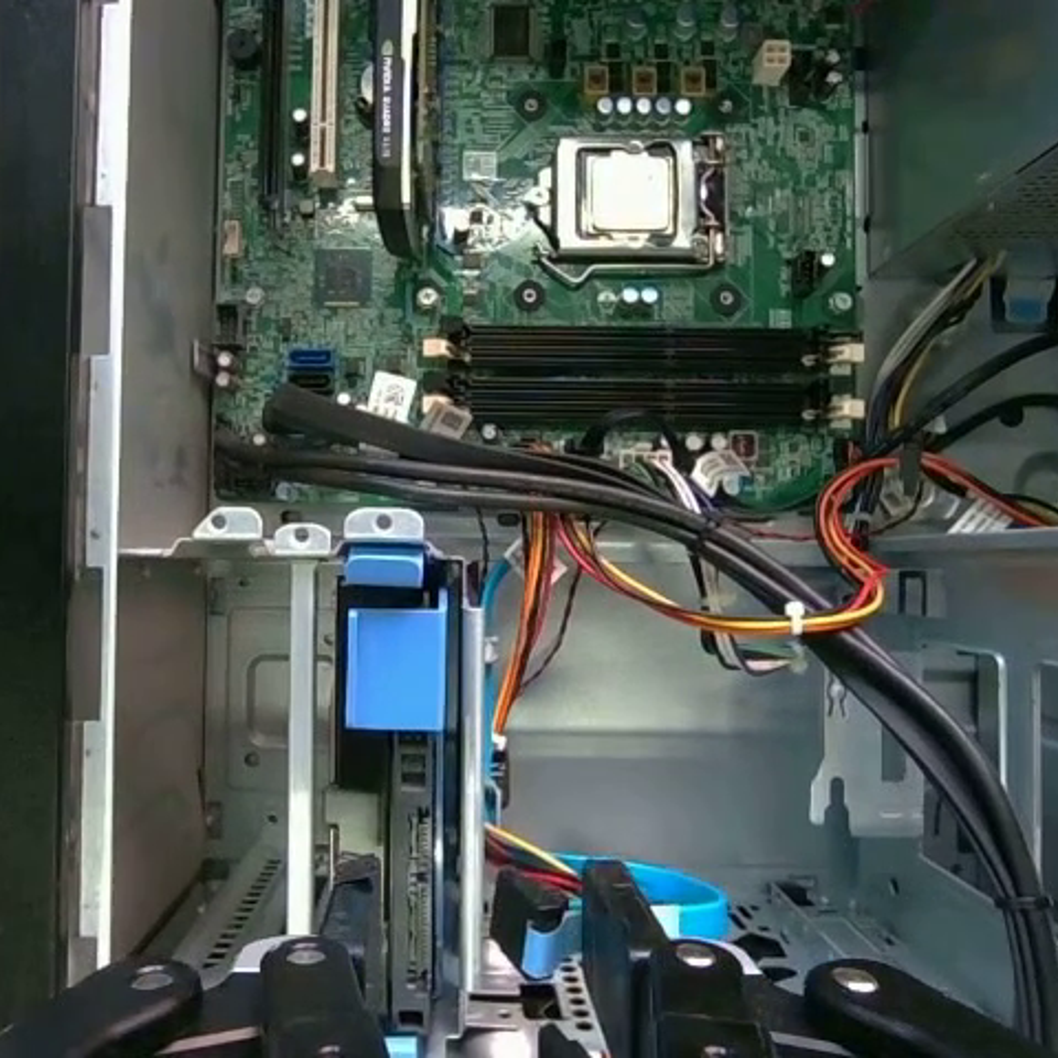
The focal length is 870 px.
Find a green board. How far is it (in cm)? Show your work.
Pixel: (287, 270)
Edges: (219, 218), (854, 211)
Span in the image = sqrt((854 - 219)**2 + (218 - 211)**2) = 635 px
Physical span ~ 24.7 cm
Depth = focal length * physical span / span in the image = 870 * 24.7 / 635 = 33.8 cm
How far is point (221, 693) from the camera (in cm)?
34.2
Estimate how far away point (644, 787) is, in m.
0.34
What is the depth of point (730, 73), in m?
0.34
